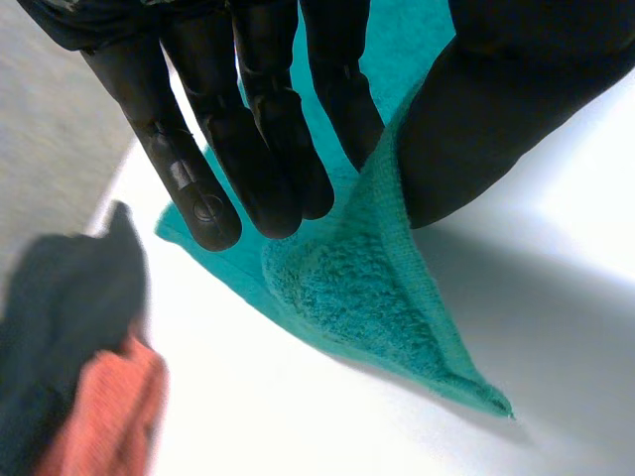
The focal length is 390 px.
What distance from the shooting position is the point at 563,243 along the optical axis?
181 millimetres

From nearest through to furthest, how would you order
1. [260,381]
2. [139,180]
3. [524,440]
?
1. [524,440]
2. [260,381]
3. [139,180]

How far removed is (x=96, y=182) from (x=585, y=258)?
2.290 feet

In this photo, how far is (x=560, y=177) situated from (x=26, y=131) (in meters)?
0.691

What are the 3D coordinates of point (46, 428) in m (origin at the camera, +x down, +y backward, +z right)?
(0.133, -0.272, -0.192)

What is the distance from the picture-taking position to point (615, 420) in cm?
15.0

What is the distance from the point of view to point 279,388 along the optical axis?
238 mm

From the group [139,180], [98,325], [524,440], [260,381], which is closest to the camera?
[524,440]

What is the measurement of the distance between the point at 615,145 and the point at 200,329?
294 millimetres

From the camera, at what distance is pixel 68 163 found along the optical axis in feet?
2.040

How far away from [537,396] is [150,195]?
47.9cm

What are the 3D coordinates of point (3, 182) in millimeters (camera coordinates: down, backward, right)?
(-87, -577, -471)

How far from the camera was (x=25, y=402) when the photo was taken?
0.273 meters

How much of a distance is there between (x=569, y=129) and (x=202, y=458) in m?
0.295

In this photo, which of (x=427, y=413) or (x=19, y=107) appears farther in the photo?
(x=19, y=107)

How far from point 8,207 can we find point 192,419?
526 millimetres

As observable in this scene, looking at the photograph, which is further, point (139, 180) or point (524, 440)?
point (139, 180)

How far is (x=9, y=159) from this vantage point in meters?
0.574

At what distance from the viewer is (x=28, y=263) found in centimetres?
47.1

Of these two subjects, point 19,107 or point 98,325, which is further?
point 19,107

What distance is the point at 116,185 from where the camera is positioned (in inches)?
25.44

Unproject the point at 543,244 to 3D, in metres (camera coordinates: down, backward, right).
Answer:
(0.001, -0.185, 0.107)

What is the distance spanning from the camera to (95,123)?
0.630m
